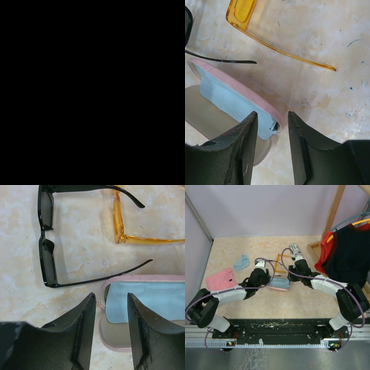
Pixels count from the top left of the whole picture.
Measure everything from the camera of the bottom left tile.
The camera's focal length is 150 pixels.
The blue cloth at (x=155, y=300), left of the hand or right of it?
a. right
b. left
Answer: a
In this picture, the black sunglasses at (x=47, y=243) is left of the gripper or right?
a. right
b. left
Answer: b
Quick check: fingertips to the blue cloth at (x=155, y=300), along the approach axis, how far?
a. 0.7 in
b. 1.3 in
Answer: b
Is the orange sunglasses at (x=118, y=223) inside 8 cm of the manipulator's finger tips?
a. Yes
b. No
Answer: b
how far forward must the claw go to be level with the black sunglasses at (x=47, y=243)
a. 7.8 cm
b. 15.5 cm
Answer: a
